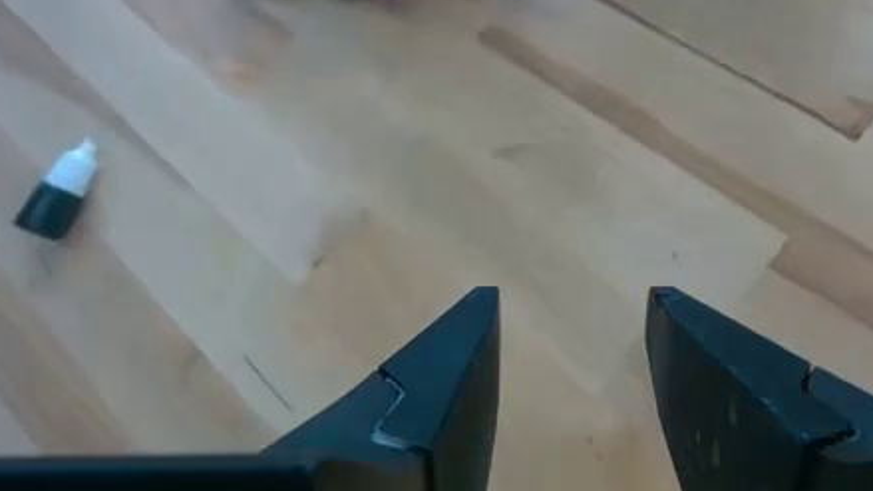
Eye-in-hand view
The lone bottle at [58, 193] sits 11.8 inches from the camera.
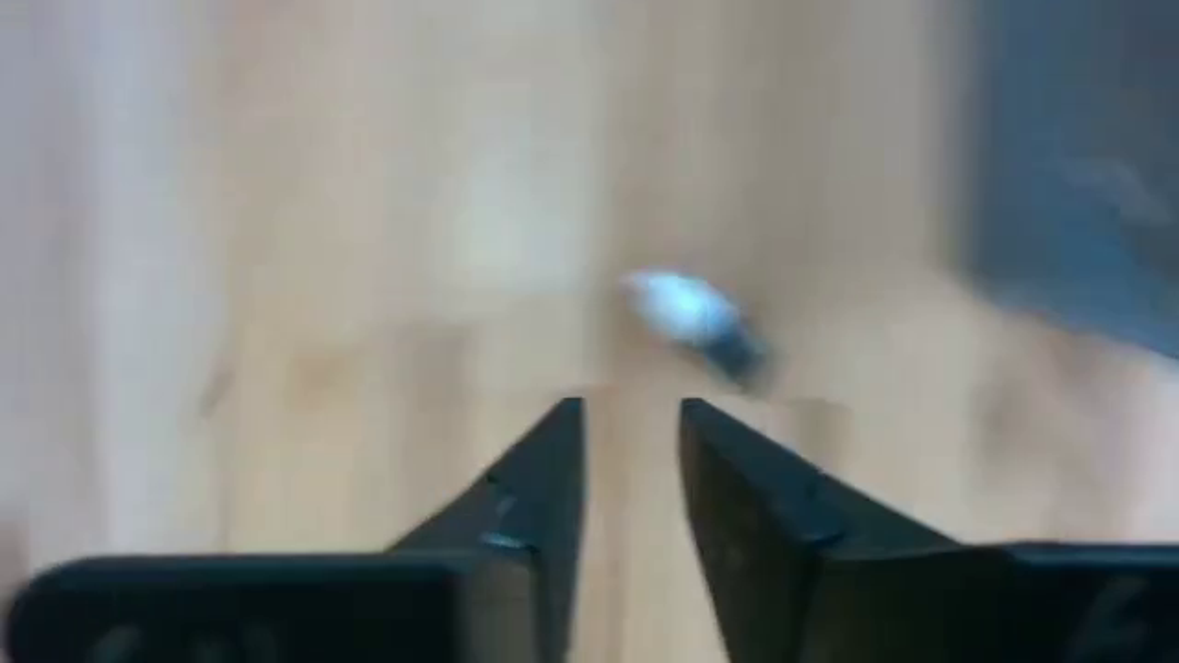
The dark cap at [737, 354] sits 8.1 inches from the camera.
